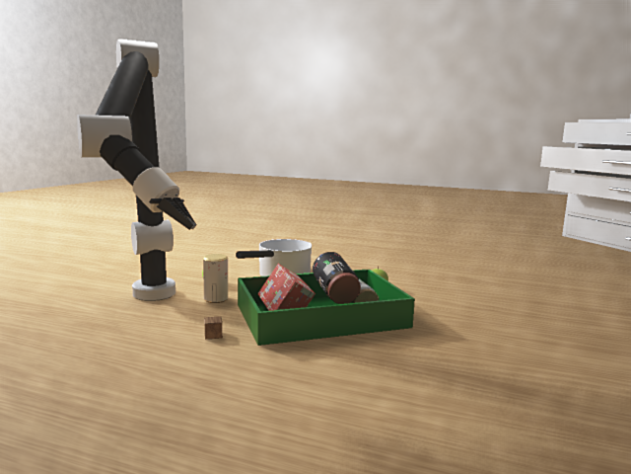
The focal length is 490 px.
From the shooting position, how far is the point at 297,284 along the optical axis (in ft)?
3.714

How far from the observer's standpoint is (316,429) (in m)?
0.769

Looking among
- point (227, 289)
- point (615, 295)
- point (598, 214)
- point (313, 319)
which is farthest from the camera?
point (598, 214)

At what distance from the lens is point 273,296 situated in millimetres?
1184

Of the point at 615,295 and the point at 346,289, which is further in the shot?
the point at 615,295

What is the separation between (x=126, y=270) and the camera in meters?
1.577

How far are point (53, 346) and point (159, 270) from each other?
0.347m

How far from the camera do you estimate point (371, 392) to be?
0.881m

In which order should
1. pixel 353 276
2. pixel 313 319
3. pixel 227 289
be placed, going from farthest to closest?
pixel 227 289 > pixel 353 276 > pixel 313 319

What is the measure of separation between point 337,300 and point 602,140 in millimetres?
1503

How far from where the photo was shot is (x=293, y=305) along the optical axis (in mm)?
1140

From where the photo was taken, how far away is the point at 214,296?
4.249 ft

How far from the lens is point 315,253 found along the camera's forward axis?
6.113 feet

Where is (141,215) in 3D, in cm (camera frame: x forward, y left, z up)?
(128.8, 46.0, 5.6)

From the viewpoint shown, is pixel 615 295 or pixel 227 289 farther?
pixel 615 295

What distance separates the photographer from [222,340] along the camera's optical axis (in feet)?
3.542

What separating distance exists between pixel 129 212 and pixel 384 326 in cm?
188.3

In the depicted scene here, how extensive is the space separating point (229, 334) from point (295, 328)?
157mm

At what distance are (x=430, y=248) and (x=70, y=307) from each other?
4.391ft

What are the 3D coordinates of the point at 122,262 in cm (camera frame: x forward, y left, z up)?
(166.6, 65.9, -8.6)

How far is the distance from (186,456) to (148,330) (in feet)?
1.573

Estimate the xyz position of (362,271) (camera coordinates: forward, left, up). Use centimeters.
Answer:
(138.7, -13.3, -9.7)
